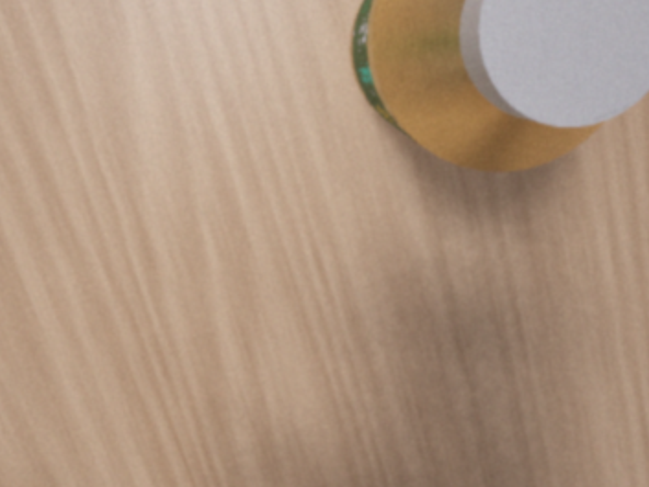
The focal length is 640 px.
Prompt: What's the distance to point (410,434) from the camera position? Use centimeters. No need to be exact. Leave out the unit.
Response: 24

Prompt: what depth is the bottle seen at (517,26) at
Use centimeters. No need to be exact. Leave out the unit.
Response: 9

Prompt: Camera-wise, point (182,260) or point (460,0), which is closer?
Response: point (460,0)

Prompt: Which one is more distant from the lens: point (131,59) or point (427,399)?
Response: point (427,399)

Prompt: What's the 3D distance point (410,434) to the bottle seen at (517,26)? Use centimeters. No need to be exact. Leave out the unit.
Response: 18

Prompt: Tell me how far into the scene point (125,302) sits, measured from the camera. Use centimeters. No need to be exact. Leave out the unit.
Response: 23

Prompt: Could you tell me how far apart point (427,399) and point (131,59) really are? Use centimeters. No need to be exact. Leave out the unit.
Response: 16

Prompt: Give me the depth of point (34,50). Use centimeters. No need to be exact. Leave out the unit.
Response: 20

